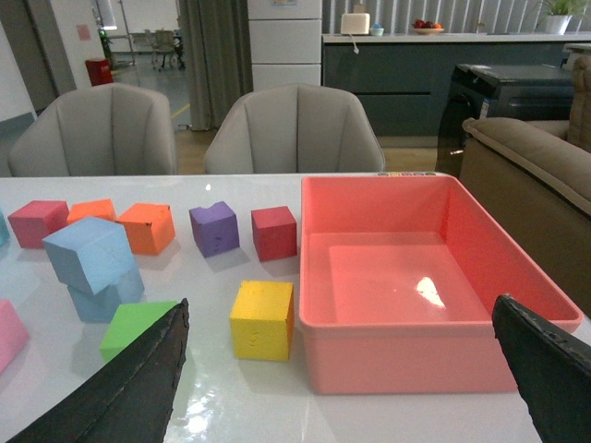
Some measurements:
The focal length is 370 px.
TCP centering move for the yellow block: Left: 42 millimeters / down: 199 millimeters.
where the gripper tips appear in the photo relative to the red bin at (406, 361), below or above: Above.
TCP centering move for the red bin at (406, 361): Right: 92 millimeters / down: 203 millimeters.
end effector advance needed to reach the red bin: 151 millimeters.
